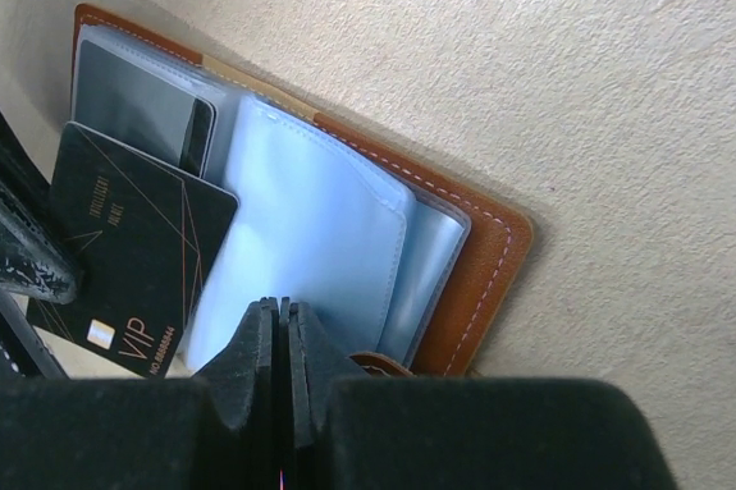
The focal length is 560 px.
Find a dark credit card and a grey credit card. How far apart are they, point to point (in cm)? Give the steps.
Dark credit card: pixel (142, 215), depth ≈ 16.6 cm
Grey credit card: pixel (135, 106), depth ≈ 16.6 cm
Gap in the image plane ≈ 3.3 cm
Depth gap = 16.6 − 16.6 = 0.0 cm
Total distance = √(gap in the image plane² + depth gap²) = √(3.3² + 0.0²) = 3.3 cm
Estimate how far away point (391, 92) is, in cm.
13.0
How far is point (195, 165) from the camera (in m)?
0.159
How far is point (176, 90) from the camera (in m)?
0.156
